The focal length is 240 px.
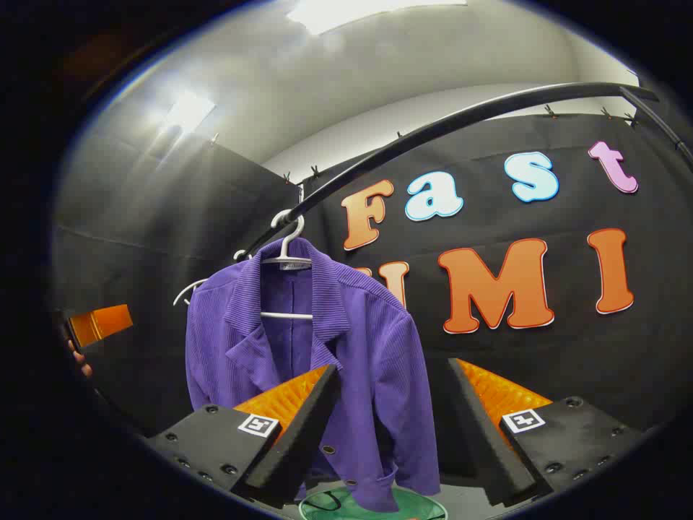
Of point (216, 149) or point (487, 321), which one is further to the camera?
point (216, 149)

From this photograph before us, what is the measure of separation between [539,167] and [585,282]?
20.20 inches

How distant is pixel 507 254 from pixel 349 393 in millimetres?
663

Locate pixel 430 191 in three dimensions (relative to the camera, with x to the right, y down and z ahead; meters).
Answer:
(0.343, -0.334, 0.883)

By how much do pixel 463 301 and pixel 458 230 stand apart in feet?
0.959

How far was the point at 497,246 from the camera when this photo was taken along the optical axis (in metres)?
0.643

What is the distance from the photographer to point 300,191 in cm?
155.8

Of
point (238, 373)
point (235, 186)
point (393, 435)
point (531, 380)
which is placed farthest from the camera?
point (235, 186)

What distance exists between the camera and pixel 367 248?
1.021 metres

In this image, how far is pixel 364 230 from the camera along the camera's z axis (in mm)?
1066

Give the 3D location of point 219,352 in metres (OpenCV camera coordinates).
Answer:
(-0.234, 0.177, 0.332)

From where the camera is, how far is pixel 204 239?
983 mm

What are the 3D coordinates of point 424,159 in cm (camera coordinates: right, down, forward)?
(34.4, -54.1, 94.8)

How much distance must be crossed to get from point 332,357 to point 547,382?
68.5cm

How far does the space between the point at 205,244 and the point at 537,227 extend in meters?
1.392

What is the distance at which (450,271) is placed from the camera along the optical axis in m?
0.735

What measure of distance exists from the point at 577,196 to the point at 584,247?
0.218m

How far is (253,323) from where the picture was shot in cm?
33.5

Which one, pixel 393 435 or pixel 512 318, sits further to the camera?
pixel 512 318

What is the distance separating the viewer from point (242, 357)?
0.308 metres

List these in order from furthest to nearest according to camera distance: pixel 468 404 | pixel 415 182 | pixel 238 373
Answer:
pixel 415 182 > pixel 238 373 > pixel 468 404

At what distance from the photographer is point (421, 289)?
79.4 cm

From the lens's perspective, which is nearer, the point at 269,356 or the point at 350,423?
the point at 350,423
